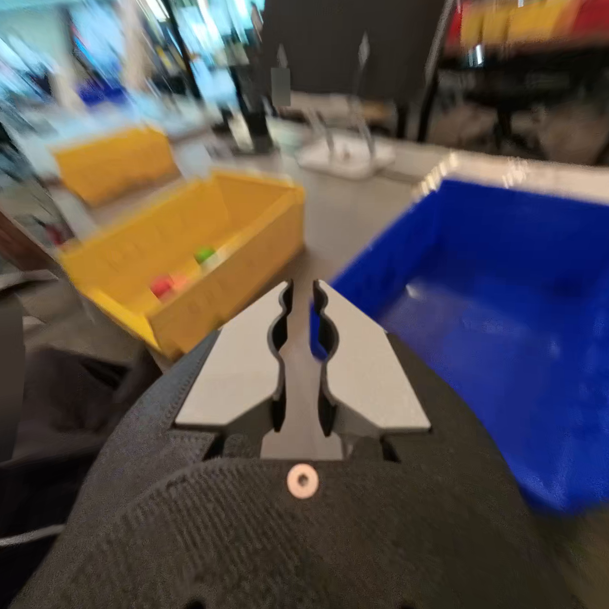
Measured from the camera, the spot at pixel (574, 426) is 18.7 cm away.
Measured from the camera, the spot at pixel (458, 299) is 33.3 cm away.
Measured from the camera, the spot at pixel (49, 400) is 32.9 cm away.
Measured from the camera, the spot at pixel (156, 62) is 347.9 cm away.
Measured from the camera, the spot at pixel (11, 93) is 312.5 cm away.
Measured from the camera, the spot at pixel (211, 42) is 372.7 cm away.
